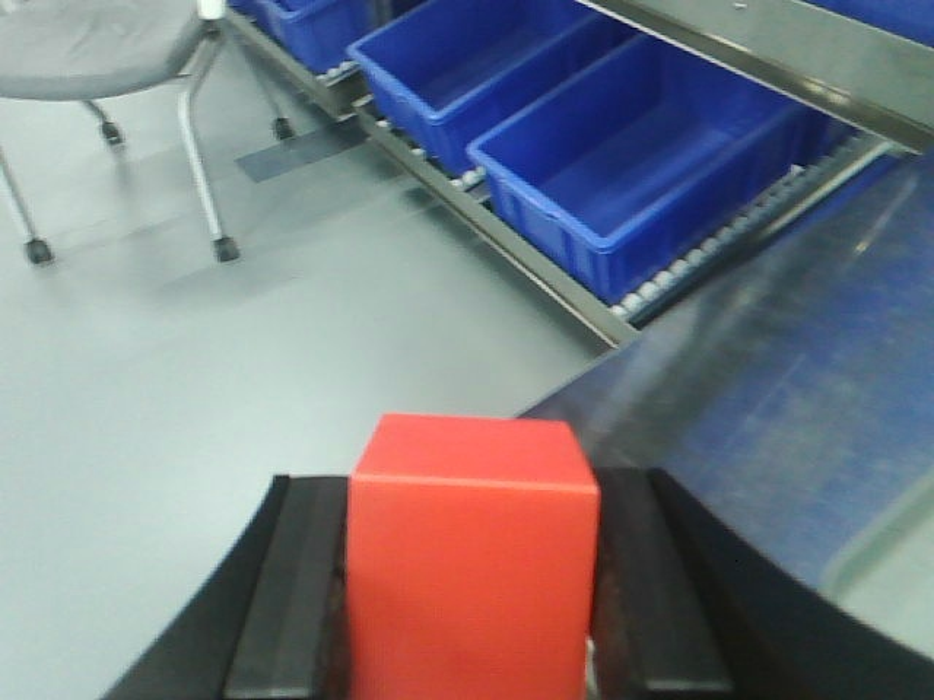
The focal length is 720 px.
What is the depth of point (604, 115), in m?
1.34
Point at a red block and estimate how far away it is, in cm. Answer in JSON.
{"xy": [475, 514], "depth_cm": 9.6}
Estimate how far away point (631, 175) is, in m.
1.31
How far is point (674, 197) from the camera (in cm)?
103.9
